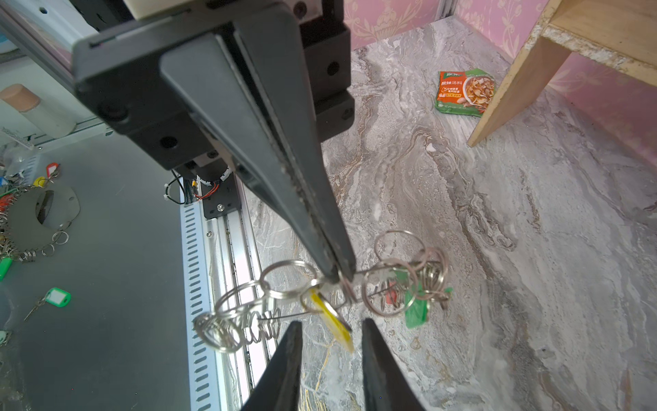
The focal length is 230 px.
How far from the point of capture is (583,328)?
0.317 meters

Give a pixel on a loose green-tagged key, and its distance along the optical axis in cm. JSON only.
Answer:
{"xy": [56, 297], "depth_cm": 40.1}

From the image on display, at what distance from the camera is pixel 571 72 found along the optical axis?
50.1 centimetres

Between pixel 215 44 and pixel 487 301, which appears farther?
pixel 487 301

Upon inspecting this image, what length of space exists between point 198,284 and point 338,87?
0.404 m

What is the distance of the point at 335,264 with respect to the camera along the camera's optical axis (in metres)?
0.065

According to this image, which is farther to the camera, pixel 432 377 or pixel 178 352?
pixel 178 352

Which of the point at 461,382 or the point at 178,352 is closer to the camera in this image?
the point at 461,382

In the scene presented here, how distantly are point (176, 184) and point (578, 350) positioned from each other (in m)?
0.725

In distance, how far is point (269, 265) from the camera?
38.5 cm

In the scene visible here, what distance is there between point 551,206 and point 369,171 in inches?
12.47

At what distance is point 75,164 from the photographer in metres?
0.552

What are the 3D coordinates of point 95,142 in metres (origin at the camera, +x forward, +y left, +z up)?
(0.581, 0.593, 0.135)

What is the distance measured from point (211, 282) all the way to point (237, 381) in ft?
0.477

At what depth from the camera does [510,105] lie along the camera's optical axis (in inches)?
16.64

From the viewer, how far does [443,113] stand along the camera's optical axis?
1.701 feet

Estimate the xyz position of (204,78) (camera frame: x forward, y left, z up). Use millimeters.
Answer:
(68, 37, 34)

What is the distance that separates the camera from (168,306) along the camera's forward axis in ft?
1.252
